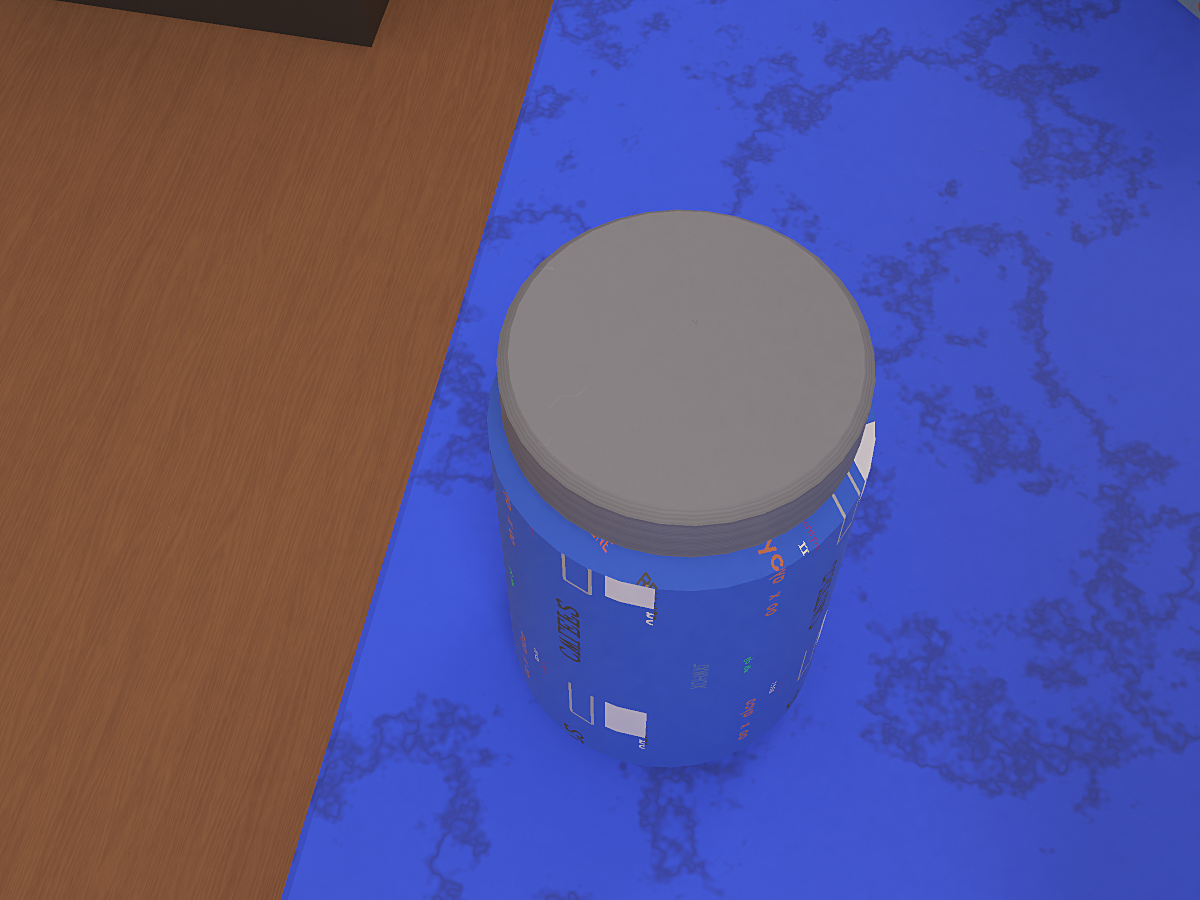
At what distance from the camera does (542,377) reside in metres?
0.251

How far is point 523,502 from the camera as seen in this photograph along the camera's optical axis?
0.853 feet

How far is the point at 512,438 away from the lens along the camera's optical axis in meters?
0.253

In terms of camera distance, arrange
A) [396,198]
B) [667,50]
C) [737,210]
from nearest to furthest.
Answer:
[737,210] → [667,50] → [396,198]

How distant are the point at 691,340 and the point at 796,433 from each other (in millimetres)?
24

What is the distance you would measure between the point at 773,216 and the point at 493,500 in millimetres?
112

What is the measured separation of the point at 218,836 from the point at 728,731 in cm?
106.1

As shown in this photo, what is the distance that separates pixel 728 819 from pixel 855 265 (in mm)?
153

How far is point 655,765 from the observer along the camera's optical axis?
1.080 ft

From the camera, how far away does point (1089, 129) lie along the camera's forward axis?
0.428m

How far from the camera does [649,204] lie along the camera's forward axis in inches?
16.34

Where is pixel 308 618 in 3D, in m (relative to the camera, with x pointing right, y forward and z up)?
(-0.262, 1.385, -0.151)

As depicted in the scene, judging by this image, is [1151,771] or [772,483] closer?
[772,483]

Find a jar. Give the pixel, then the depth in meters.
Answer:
(677, 477), 0.241 meters

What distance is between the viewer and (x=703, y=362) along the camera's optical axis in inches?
9.92

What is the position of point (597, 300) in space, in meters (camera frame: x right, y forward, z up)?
(0.000, 0.258, 0.025)

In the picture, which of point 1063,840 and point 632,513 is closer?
point 632,513

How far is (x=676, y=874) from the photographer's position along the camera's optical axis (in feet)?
1.064
